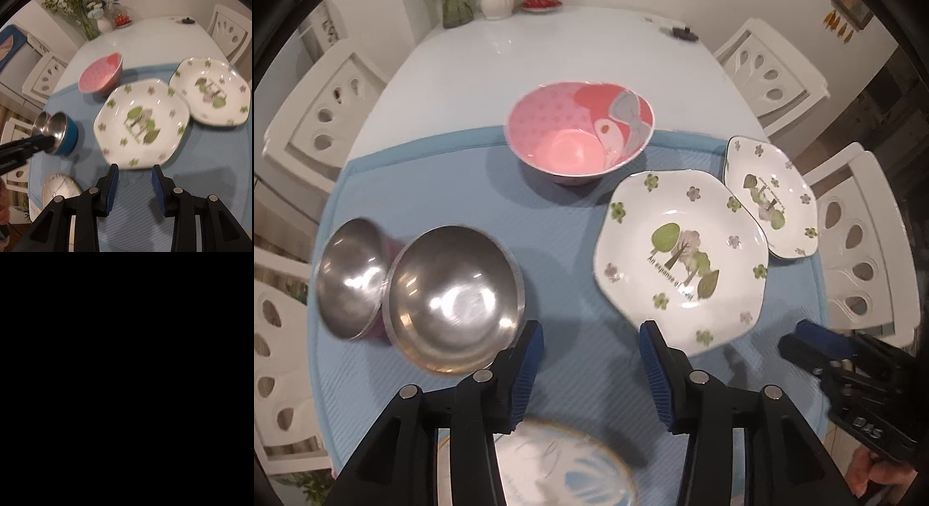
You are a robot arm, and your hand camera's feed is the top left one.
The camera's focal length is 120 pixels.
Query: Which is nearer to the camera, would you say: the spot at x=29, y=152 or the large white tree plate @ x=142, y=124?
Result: The spot at x=29, y=152 is nearer the lens.
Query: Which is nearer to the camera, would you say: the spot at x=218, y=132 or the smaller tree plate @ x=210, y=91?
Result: The spot at x=218, y=132 is nearer the lens.
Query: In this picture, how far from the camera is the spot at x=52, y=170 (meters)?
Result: The spot at x=52, y=170 sits about 0.298 m away.
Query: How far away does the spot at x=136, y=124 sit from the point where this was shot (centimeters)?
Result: Roughly 24.3 cm from the viewpoint.
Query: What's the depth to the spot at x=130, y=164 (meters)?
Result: About 0.202 m from the camera.
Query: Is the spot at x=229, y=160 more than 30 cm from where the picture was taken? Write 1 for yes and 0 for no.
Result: 0
